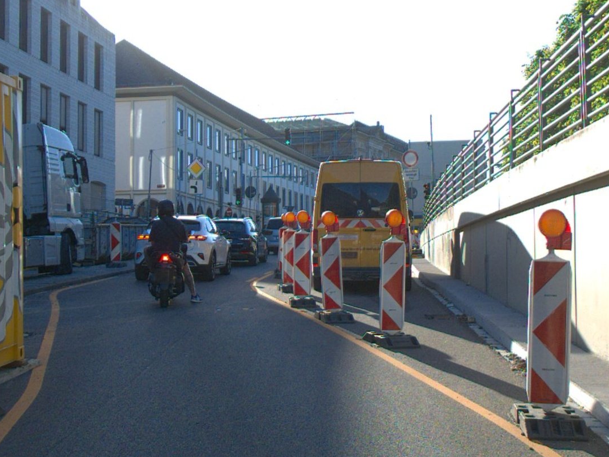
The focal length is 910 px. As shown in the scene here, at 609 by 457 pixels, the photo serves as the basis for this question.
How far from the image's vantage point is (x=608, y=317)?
8.88m

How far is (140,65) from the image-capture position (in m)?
70.8

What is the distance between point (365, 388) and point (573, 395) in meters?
1.77

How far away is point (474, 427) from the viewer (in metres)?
6.79

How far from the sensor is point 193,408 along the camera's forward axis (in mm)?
7207

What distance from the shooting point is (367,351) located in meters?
10.6

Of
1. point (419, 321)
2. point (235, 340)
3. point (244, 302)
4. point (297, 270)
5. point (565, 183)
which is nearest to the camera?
point (565, 183)

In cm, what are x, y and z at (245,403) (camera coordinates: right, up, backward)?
(-48, -135, -742)

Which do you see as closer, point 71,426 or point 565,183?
point 71,426

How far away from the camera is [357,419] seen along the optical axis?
6869 millimetres

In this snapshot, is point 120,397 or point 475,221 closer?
point 120,397

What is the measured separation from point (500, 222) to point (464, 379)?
6.44 meters

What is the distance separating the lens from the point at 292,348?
1040cm

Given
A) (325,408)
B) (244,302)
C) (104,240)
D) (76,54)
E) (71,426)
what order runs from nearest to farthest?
(71,426), (325,408), (244,302), (104,240), (76,54)

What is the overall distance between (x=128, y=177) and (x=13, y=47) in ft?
85.2

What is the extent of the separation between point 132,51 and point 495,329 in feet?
212

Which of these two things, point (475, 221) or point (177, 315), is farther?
point (475, 221)

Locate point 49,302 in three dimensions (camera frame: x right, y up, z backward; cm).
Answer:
(-434, -119, -1553)

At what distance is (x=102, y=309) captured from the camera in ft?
48.0

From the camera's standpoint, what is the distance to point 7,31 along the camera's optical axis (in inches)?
1646

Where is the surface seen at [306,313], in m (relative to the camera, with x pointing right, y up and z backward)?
(0.03, -1.24, -14.12)

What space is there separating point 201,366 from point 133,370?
2.23 ft

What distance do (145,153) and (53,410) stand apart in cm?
6177
